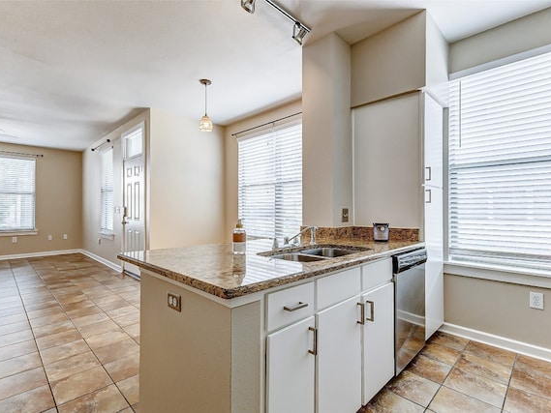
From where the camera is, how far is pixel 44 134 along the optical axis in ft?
19.0

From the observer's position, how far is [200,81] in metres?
3.46

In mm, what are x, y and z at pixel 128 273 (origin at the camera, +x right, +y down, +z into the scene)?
(-2656, 1205, 5088)

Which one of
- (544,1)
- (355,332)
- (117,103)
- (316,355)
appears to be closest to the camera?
(316,355)

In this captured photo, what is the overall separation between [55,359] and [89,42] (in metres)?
2.79

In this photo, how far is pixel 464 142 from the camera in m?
2.77

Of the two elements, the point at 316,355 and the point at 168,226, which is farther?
the point at 168,226

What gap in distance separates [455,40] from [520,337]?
8.86ft

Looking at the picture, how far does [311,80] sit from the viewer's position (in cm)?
279

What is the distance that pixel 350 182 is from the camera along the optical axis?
2.80 m

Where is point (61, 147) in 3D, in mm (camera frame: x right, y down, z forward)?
(-5367, -1478, 7034)

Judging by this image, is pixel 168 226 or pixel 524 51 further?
pixel 168 226

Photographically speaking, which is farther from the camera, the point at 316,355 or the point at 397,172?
the point at 397,172

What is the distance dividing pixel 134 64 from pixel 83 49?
18.0 inches

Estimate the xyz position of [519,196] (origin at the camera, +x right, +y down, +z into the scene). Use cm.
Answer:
(207, -8, 248)

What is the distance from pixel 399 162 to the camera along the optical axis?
2.53 m

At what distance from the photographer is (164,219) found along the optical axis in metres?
4.47

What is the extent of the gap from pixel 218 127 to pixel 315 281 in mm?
4467

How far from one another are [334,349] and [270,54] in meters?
2.71

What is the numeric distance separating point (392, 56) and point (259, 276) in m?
2.39

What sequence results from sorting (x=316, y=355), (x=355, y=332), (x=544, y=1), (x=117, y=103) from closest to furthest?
1. (x=316, y=355)
2. (x=355, y=332)
3. (x=544, y=1)
4. (x=117, y=103)

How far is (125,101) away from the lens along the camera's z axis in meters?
4.08

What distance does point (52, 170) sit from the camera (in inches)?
279
